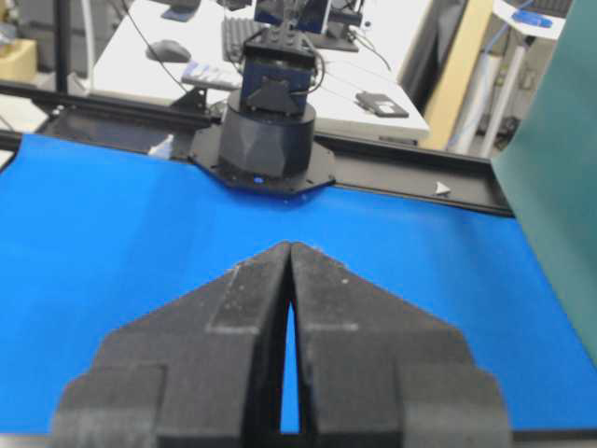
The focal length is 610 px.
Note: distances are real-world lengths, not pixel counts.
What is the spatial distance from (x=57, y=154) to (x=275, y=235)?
0.295m

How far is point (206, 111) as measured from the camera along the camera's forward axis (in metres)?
0.919

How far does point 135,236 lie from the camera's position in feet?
2.117

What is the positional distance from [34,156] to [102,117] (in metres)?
0.176

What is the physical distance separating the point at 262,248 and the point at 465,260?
0.245m

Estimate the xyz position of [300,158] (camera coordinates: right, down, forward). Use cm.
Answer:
(0.8, -9.8, 79.1)

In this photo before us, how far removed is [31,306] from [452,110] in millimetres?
2263

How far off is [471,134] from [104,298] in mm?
2339

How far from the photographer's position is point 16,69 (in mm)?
2847

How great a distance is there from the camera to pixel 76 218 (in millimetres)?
650

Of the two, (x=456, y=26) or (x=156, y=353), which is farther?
(x=456, y=26)

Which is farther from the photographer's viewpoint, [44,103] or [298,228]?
[44,103]

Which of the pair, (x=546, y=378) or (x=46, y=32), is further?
(x=46, y=32)

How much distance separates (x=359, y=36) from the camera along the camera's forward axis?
5.780 feet

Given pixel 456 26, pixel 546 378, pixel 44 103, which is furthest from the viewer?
pixel 456 26

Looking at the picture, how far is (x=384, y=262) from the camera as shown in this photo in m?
0.689

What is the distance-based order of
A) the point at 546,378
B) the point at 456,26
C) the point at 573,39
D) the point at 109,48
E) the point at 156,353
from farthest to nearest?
the point at 456,26, the point at 109,48, the point at 573,39, the point at 546,378, the point at 156,353

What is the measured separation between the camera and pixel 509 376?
0.573 meters

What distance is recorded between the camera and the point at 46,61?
317.8cm

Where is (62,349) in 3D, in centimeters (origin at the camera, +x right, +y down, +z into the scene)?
(-18.8, 9.5, 49.3)

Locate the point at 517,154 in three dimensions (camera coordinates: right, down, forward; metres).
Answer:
(0.328, -0.116, 0.892)

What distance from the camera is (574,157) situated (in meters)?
0.737

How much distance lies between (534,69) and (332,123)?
7.406 feet
